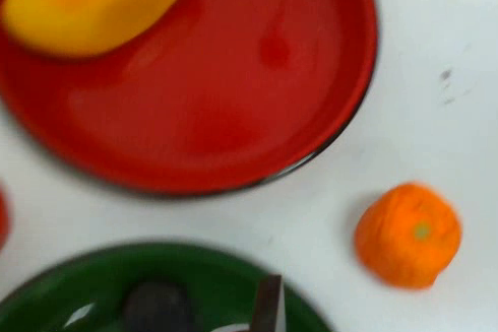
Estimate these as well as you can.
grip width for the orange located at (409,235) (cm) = 5
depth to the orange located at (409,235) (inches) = 13
